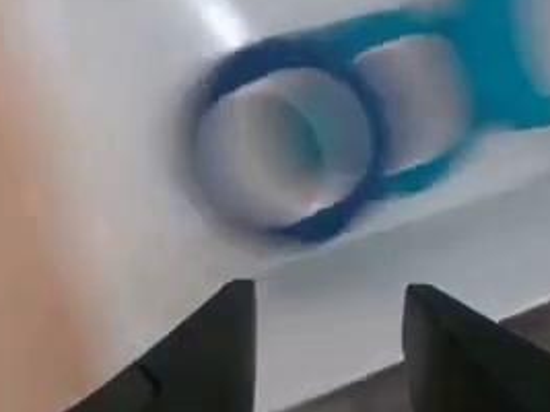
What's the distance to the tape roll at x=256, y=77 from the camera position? 187 millimetres
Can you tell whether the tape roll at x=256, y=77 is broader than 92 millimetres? nope
